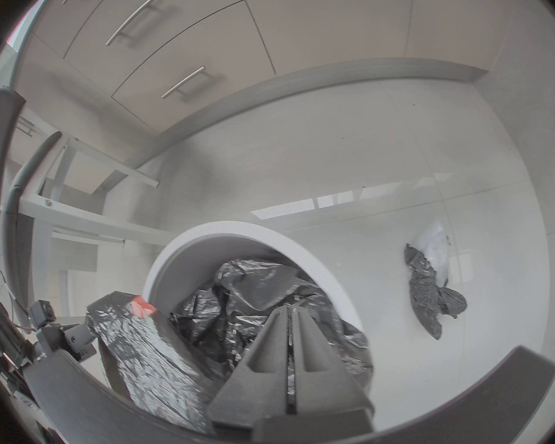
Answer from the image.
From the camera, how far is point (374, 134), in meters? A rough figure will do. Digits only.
0.36
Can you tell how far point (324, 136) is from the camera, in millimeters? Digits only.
399
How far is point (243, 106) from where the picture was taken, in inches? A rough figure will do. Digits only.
20
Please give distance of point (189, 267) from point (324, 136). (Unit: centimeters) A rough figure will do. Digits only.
42
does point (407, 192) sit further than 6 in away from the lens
yes
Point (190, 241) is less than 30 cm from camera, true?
yes
